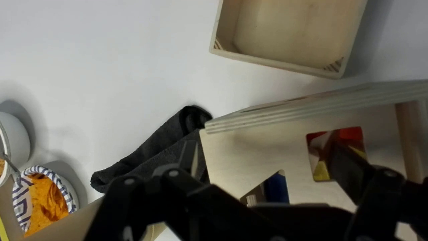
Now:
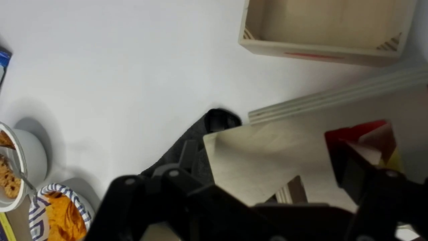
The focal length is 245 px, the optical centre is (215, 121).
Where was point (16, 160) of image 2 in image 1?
[0, 143]
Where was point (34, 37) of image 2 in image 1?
[17, 21]
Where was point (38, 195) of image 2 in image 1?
[22, 176]
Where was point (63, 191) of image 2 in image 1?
[45, 173]
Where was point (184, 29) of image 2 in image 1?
[164, 29]
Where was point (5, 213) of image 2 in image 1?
out of view
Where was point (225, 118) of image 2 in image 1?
[198, 115]
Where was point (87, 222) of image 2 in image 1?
[68, 202]
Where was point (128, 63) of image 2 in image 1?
[110, 56]
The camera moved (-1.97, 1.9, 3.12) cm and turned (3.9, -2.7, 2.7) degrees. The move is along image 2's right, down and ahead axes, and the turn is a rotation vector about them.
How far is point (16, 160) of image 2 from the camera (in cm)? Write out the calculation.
Same point in image 1: (0, 143)
Lens distortion: small
Without the rotation = (0, 143) rotated by (-3.9, 2.7, -2.7) degrees = (19, 168)
Disparity in y = 168 - 160 = 8 px, too small to triangulate
Estimated depth ≈ 45.7 cm
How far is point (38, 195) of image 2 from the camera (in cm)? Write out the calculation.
Same point in image 1: (22, 176)
Lens distortion: small
Without the rotation = (22, 176) rotated by (-3.9, 2.7, -2.7) degrees = (40, 200)
Disparity in y = 200 - 195 = 5 px, too small to triangulate
Estimated depth ≈ 42.1 cm
